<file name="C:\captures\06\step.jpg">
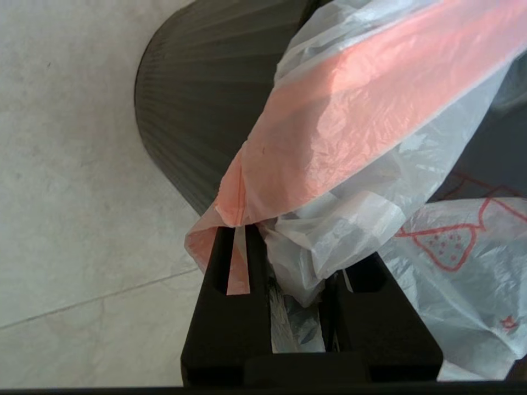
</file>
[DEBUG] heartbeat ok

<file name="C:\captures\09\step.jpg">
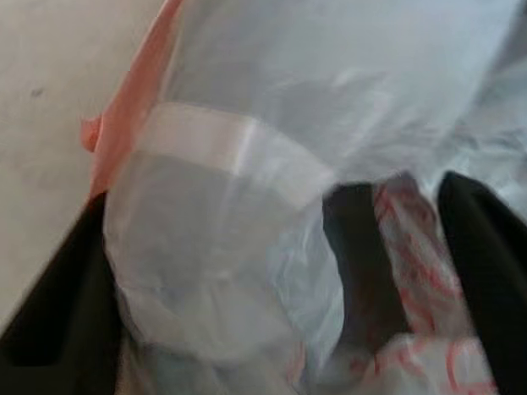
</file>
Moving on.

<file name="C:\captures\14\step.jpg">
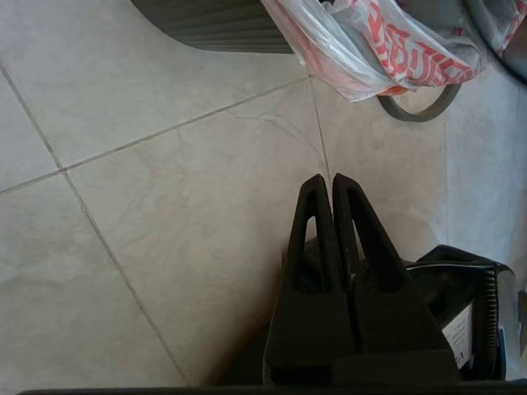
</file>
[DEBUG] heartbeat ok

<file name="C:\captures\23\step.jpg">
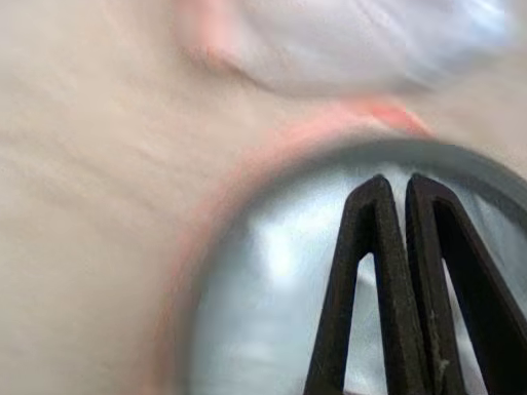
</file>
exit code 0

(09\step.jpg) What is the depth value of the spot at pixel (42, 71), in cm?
37.1 cm.

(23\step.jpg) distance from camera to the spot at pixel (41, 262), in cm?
59.4 cm.

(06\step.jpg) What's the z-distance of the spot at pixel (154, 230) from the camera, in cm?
36.1 cm.

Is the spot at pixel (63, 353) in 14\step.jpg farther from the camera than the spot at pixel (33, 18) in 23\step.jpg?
No.

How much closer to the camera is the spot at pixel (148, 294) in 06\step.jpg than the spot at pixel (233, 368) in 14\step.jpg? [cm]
12.7 cm.

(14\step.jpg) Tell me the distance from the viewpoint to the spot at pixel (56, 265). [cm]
37.2 cm.

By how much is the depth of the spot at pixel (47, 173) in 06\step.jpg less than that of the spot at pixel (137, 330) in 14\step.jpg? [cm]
13.1 cm.

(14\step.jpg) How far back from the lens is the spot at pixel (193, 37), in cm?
34.4 cm.

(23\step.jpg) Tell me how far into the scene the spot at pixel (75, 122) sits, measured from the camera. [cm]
65.9 cm.

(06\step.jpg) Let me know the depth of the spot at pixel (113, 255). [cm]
34.8 cm.

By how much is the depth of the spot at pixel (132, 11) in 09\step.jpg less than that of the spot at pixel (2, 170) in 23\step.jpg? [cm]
22.7 cm.

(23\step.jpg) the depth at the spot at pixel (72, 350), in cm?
56.2 cm.

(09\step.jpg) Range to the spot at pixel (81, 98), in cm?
37.1 cm.

